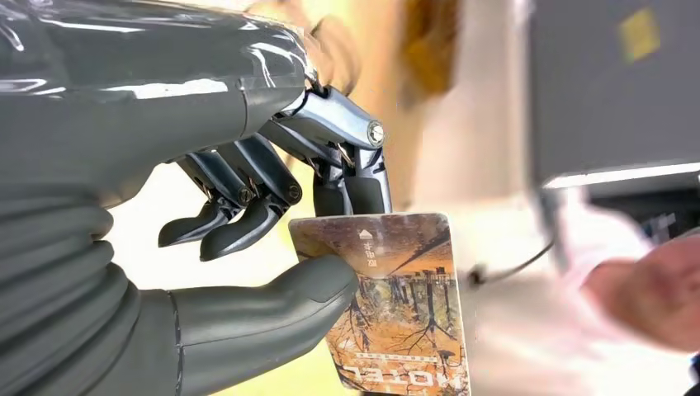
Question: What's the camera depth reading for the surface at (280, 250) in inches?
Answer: The surface at (280, 250) sits 15.9 inches from the camera.

